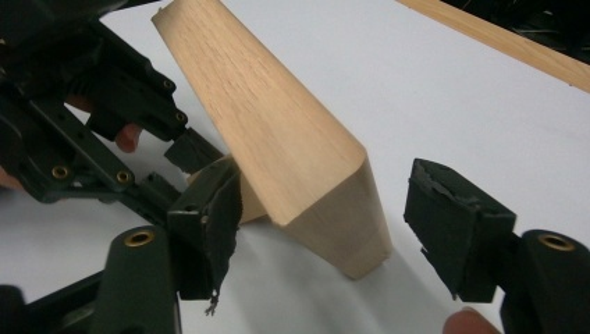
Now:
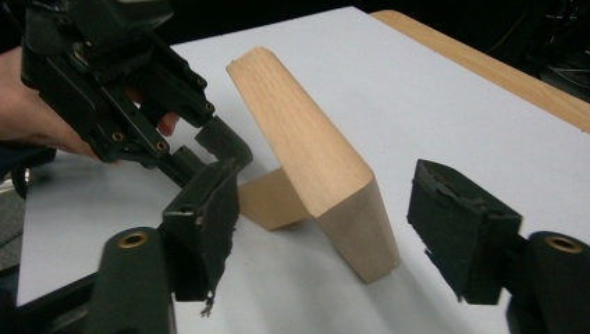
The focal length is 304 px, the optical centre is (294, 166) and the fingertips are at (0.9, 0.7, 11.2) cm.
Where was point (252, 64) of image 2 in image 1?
[185, 10]
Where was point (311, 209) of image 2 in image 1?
[275, 216]
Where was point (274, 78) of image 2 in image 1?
[217, 28]
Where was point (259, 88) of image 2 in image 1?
[195, 41]
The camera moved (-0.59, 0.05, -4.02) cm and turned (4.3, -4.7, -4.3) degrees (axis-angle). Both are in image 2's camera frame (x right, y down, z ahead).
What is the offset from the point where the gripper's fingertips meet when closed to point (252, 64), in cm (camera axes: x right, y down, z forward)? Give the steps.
In image 1: (185, 10)
Lens distortion: small
Without the rotation = (185, 10) rotated by (-4.3, 4.7, 4.3) degrees = (226, 35)
Disparity in y = 35 - 64 = -29 px
Pixels from centre = 35 - 166 = -131 px
Depth = (focal length * move down - pixels from centre * move ahead) / disparity = (304 * 0.05 - (-131) * (-4.02)) / (-29) = (15.2 - 526.62) / (-29) = -511.42 / (-29) = 17.6 cm
Right of the camera = (x - centre x) * depth / focal length = (252 - 294) * 17.6 / 304 = -2.4 cm
Down from the camera = (y - centre y) * depth / focal length = (64 - 166) * 17.6 / 304 = -5.9 cm
Offset = (right, down, depth) - fingertips = (-2.4, -5.9, 17.6) - (0.9, 0.7, 11.2) = (-3.3, -6.6, 6.4) cm
Is that point where the fingertips would close? no
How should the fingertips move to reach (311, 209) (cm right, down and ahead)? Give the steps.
In image 1: (275, 216)
Lens distortion: small
Without the rotation = (275, 216) rotated by (-4.3, 4.7, 4.3) degrees = (295, 239)
Disparity in y = 239 - 209 = 30 px
Pixels from centre = 239 - 166 = 73 px
Depth = (focal length * move down - pixels from centre * move ahead) / disparity = (304 * 0.05 - 73 * (-4.02)) / 30 = (15.2 - (-293.46)) / 30 = 308.66 / 30 = 10.3 cm
Right of the camera = (x - centre x) * depth / focal length = (311 - 294) * 10.3 / 304 = 0.6 cm
Down from the camera = (y - centre y) * depth / focal length = (209 - 166) * 10.3 / 304 = 1.5 cm
Offset = (right, down, depth) - fingertips = (0.6, 1.5, 10.3) - (0.9, 0.7, 11.2) = (-0.3, 0.8, -0.9) cm
Is that point where the fingertips would close? yes
